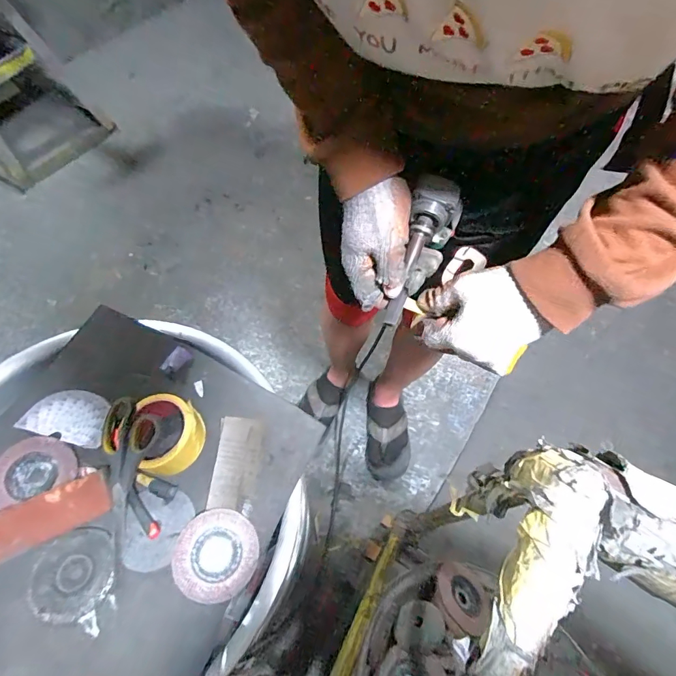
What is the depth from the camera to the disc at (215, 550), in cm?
46.1
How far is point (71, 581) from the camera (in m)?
0.440
